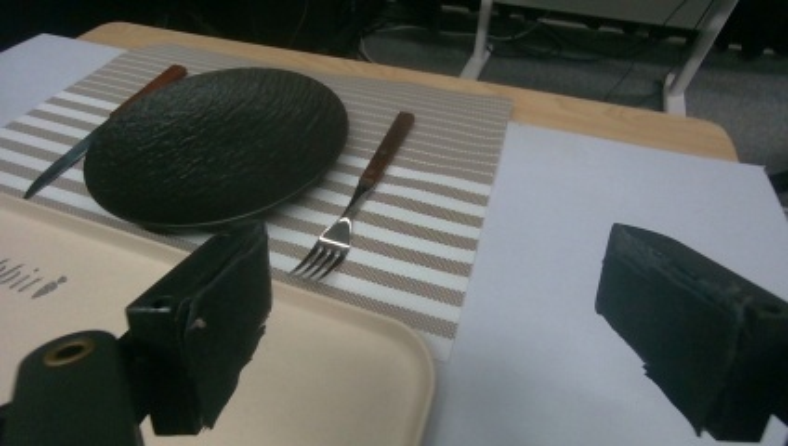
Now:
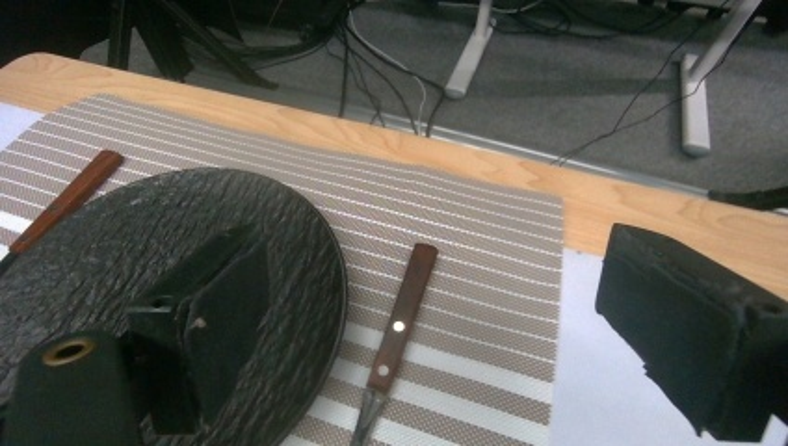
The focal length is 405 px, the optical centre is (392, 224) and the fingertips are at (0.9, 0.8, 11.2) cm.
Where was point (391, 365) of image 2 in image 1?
[375, 172]
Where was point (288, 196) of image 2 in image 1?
[308, 81]
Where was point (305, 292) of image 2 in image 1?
[318, 132]
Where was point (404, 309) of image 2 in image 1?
[387, 147]
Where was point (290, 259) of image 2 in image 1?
[309, 116]
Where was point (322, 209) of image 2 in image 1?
[332, 90]
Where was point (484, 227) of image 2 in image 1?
[450, 110]
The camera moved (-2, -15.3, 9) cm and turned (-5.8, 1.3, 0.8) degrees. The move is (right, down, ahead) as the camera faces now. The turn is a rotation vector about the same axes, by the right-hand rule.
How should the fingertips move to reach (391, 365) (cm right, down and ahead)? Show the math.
Match in image 1: (375, 172)
Lens distortion: small
With the camera's turn undone = (375, 172) rotated by (5.8, -1.3, -0.8) degrees = (364, 130)
Parallax in y = 130 − 365 = -235 px
Pixels from centre = 130 − 224 = -94 px
Depth = (focal length × move down − pixels from centre × move ahead) ÷ parallax = (405 × (-15.3) − (-94) × 9) ÷ (-235) = (-6196.5 − (-846)) ÷ (-235) = -5350.5 ÷ (-235) = 22.8 cm
Right of the camera = (x − centre x) × depth ÷ focal length = (391 − 392) × 22.8 ÷ 405 = -0.1 cm
Down from the camera = (y − centre y) × depth ÷ focal length = (365 − 224) × 22.8 ÷ 405 = 7.9 cm
Offset = (right, down, depth) − fingertips = (-0.1, 7.9, 22.8) − (0.9, 0.8, 11.2) = (-1.0, 7.1, 11.6) cm
If I closed now, would that point be between the fingertips? no
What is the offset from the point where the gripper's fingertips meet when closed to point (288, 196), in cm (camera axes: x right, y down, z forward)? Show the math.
Match in image 1: (308, 81)
Lens distortion: small
With the camera's turn undone = (308, 81) rotated by (5.8, -1.3, -0.8) degrees = (292, 33)
Parallax in y = 33 − 196 = -163 px
Pixels from centre = 33 − 224 = -191 px
Depth = (focal length × move down − pixels from centre × move ahead) ÷ parallax = (405 × (-15.3) − (-191) × 9) ÷ (-163) = (-6196.5 − (-1719)) ÷ (-163) = -4477.5 ÷ (-163) = 27.5 cm
Right of the camera = (x − centre x) × depth ÷ focal length = (288 − 392) × 27.5 ÷ 405 = -7.1 cm
Down from the camera = (y − centre y) × depth ÷ focal length = (196 − 224) × 27.5 ÷ 405 = -1.9 cm
Offset = (right, down, depth) − fingertips = (-7.1, -1.9, 27.5) − (0.9, 0.8, 11.2) = (-8.0, -2.7, 16.3) cm
If I closed now, would that point be between the fingertips? no
